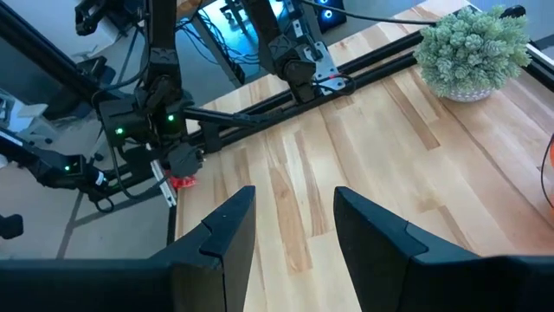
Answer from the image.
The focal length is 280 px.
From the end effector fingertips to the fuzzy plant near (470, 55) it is 43.9 cm.
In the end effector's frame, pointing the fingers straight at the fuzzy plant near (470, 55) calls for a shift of 27.5 cm to the right and 4.8 cm up.
